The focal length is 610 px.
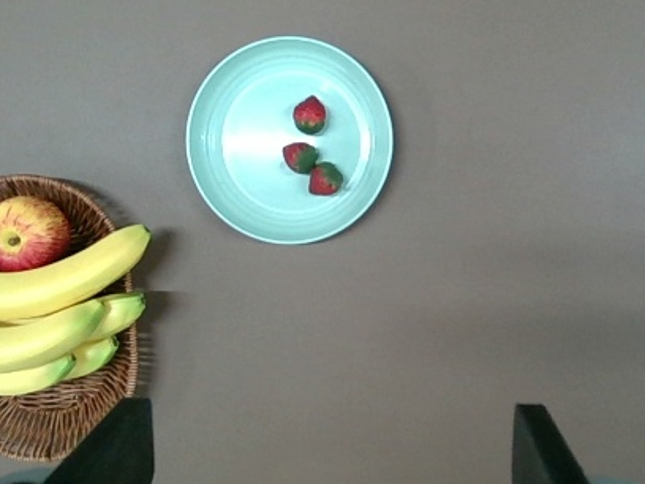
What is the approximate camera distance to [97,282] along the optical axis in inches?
22.39

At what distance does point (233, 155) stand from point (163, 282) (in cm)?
14.7

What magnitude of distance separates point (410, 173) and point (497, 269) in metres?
0.130

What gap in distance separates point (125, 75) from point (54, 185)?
0.421 feet

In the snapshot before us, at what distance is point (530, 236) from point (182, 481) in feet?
1.420

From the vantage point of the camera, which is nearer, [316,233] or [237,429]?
[316,233]

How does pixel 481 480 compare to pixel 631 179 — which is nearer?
pixel 631 179

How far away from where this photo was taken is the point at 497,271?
1.977ft

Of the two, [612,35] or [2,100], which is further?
[2,100]

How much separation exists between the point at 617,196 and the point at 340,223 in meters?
0.276

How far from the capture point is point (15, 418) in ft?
2.132

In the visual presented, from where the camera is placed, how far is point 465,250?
0.603 metres

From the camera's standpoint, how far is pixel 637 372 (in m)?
0.600

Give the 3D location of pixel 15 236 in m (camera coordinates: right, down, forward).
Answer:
(-0.275, -0.006, 0.572)

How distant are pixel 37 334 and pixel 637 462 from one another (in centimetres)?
58.5

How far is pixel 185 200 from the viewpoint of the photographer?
626 mm

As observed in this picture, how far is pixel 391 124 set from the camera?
57.8 centimetres

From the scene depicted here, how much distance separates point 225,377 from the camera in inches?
25.14

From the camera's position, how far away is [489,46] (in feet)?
1.915

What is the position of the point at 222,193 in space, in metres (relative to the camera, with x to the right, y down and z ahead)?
(-0.097, -0.048, 0.607)

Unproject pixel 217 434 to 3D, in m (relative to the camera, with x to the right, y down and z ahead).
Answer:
(-0.106, 0.194, 0.645)
